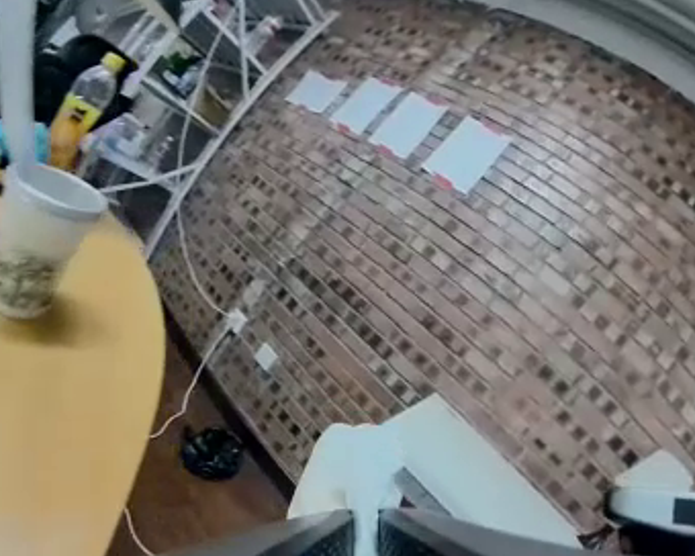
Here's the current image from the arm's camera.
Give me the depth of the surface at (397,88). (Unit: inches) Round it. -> 54 in
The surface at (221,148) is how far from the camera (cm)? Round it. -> 177 cm
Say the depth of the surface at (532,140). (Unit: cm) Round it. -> 107 cm
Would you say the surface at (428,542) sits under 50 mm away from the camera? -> no
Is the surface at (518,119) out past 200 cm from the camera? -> no
